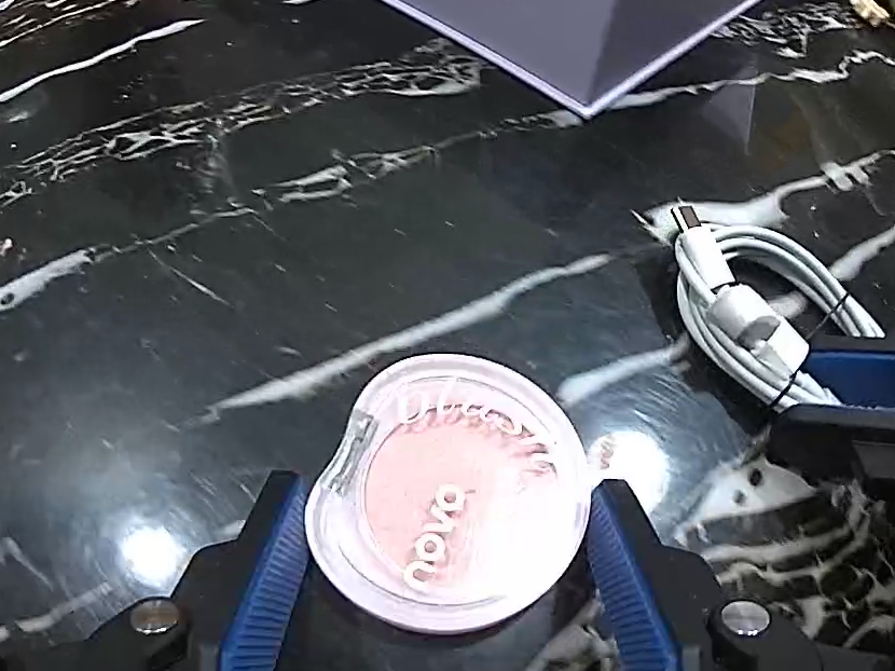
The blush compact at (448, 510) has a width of 1.9 in.
